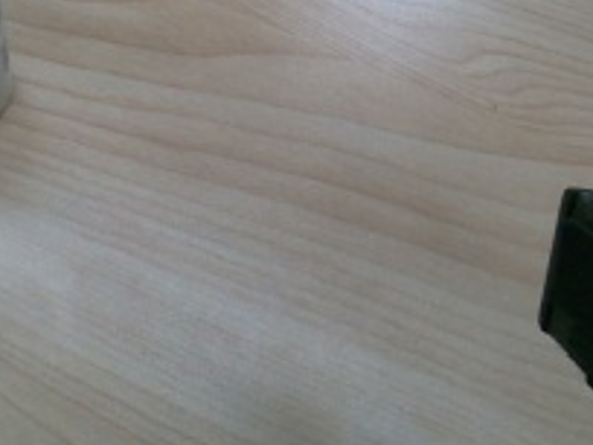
the spot at column 483, row 36 camera depth: 21.2 centimeters
closer one (the spot at column 158, row 330, the spot at column 196, row 143): the spot at column 158, row 330
range to the spot at column 347, row 397: 14.9 centimeters
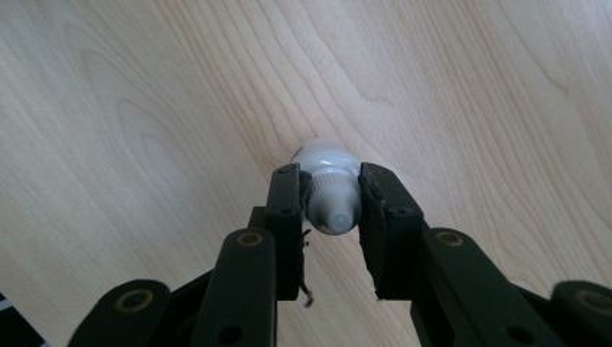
the spot at column 533, row 265 camera depth: 20.7 centimeters
closer one (the spot at column 19, row 104, the spot at column 290, row 184): the spot at column 290, row 184
range to the spot at column 468, row 221: 19.7 centimeters
